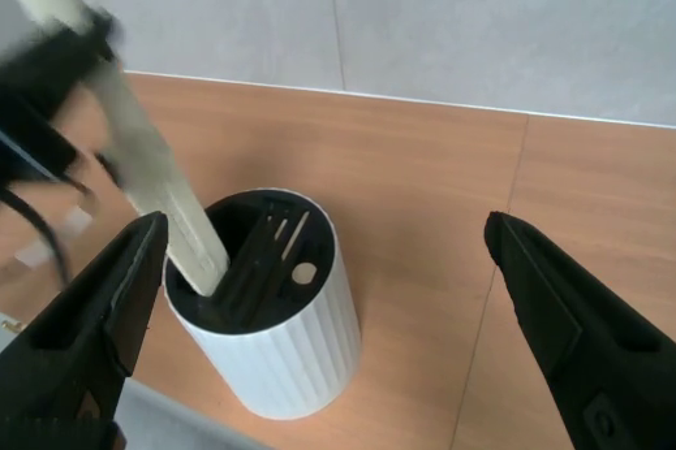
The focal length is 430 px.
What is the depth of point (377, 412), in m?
0.45
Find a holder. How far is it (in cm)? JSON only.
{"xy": [279, 358], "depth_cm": 35.7}
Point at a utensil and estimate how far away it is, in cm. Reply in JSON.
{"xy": [164, 195], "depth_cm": 31.2}
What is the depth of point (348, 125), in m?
0.75
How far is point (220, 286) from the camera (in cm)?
35.5
